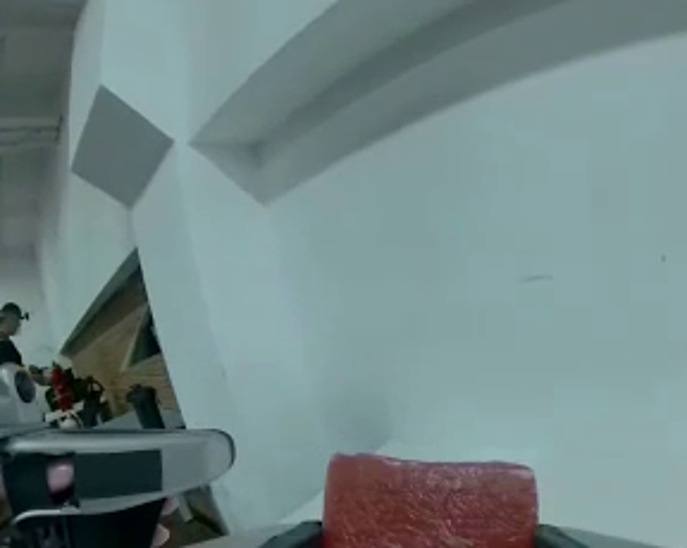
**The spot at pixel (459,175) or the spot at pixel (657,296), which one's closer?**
spot at pixel (657,296)

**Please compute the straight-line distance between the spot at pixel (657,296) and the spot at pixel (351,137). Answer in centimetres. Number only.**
56.0

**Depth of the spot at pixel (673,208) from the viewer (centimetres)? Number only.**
31.7

